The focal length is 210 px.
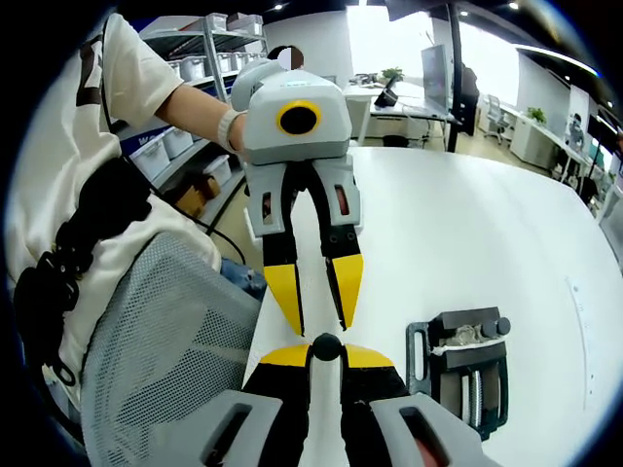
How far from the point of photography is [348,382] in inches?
2.72

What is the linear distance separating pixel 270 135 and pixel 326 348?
5.47 inches

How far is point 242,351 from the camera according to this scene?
0.241 m

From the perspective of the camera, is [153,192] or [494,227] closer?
[153,192]

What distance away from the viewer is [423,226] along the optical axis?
317 mm

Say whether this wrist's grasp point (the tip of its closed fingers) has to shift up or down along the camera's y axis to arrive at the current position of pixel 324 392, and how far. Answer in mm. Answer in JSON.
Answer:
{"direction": "down", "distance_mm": 94}

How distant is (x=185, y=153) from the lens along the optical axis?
43.04 inches

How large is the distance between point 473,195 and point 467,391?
1.304 ft

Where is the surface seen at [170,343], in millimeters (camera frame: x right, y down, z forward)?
(-168, 109, 167)

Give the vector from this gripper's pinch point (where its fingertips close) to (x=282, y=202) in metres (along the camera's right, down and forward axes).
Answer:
(-0.032, -0.093, 0.019)

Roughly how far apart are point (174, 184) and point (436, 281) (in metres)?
1.773

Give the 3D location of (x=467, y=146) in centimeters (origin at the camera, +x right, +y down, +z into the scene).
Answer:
(225.3, -154.6, 230.2)

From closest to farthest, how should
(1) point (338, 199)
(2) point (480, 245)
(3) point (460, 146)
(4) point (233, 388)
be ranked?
(1) point (338, 199) → (4) point (233, 388) → (2) point (480, 245) → (3) point (460, 146)

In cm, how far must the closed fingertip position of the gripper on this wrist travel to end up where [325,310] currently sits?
12.2

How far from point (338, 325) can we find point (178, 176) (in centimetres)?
175.6

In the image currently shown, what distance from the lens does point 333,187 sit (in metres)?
0.146

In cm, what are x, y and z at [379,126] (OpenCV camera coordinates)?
(83.8, -173.5, 254.1)

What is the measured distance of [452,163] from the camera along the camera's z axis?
17.84 inches

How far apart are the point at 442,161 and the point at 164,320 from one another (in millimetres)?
671

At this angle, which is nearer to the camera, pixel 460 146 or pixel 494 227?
pixel 494 227

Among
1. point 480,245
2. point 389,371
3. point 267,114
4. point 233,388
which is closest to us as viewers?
point 389,371

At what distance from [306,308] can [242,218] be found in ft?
4.974

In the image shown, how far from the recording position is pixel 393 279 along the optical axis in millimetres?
261

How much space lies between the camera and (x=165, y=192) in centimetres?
119.2

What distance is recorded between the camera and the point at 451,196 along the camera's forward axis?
363 mm

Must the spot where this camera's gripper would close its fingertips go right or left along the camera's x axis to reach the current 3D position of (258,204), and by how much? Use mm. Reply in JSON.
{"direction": "left", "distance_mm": 49}

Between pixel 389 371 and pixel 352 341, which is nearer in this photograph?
pixel 389 371
